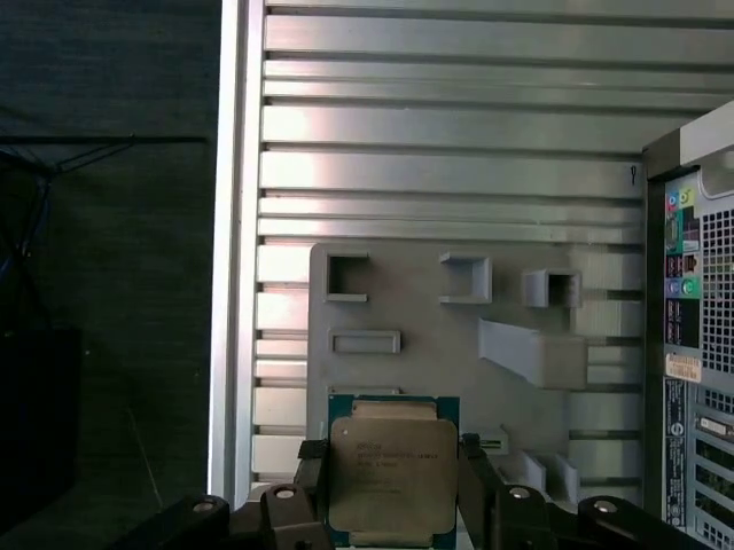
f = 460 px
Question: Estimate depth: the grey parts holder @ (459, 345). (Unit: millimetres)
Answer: Roughly 378 millimeters

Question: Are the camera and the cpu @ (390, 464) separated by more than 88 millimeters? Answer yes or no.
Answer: Yes

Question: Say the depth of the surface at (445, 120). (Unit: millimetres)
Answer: Roughly 390 millimeters

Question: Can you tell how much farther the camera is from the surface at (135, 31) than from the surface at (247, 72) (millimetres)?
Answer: Roughly 884 millimeters

